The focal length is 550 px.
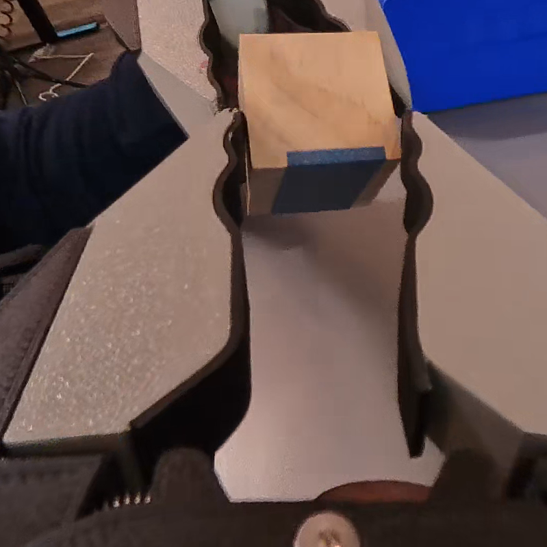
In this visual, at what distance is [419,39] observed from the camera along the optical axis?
339 millimetres

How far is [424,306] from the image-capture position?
79 mm

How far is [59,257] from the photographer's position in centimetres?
9.1

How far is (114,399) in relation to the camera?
0.238 feet

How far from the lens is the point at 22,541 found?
0.203ft

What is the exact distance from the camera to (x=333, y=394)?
10.94 inches

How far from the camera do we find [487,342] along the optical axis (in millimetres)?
74

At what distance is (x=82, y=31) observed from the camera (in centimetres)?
290.0

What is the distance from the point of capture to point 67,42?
292.2 centimetres
